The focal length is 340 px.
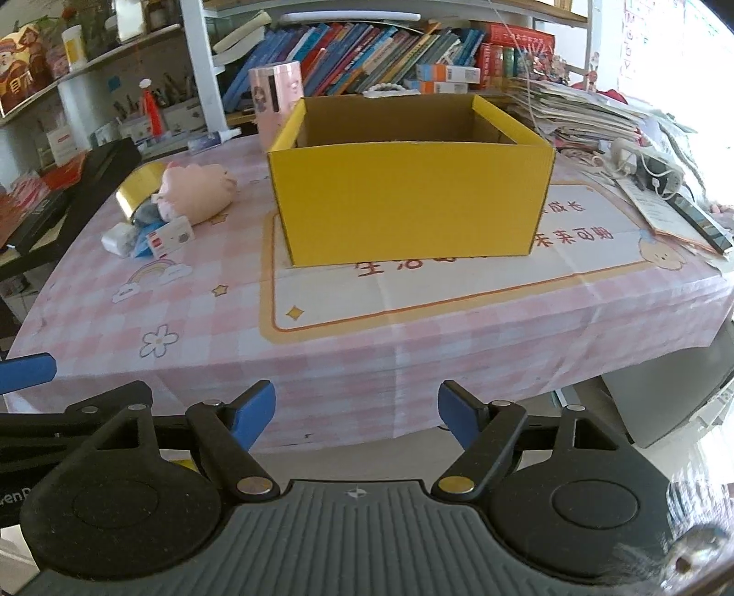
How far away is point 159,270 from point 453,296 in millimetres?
311

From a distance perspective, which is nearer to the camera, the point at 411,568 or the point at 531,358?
the point at 411,568

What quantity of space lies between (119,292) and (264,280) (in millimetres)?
182

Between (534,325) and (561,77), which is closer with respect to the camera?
(534,325)

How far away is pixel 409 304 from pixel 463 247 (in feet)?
0.271

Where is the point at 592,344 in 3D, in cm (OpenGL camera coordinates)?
(26.7, -4.4, -31.7)

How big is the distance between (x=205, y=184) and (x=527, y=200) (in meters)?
0.354

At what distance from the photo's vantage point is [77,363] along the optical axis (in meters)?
0.254

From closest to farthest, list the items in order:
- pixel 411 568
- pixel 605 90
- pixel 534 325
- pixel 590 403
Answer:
pixel 411 568 → pixel 534 325 → pixel 605 90 → pixel 590 403

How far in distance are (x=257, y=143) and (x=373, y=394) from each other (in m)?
0.545

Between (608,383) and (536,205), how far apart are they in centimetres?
102.5

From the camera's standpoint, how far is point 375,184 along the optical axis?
0.262 metres

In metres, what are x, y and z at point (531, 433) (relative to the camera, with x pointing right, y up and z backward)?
(0.047, -0.035, -0.079)

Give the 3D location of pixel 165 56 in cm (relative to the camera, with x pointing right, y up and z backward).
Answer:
(-54.3, 71.4, -67.6)

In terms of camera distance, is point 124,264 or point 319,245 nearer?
point 319,245

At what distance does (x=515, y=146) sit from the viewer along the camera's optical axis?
0.233m

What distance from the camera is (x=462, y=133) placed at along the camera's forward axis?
419 millimetres

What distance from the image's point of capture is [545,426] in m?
0.078

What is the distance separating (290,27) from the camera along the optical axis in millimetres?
575

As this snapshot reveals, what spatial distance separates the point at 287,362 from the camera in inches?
10.14

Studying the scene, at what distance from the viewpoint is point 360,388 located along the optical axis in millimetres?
285

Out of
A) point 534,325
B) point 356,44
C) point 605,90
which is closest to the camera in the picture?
point 534,325

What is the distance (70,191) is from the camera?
0.492 meters
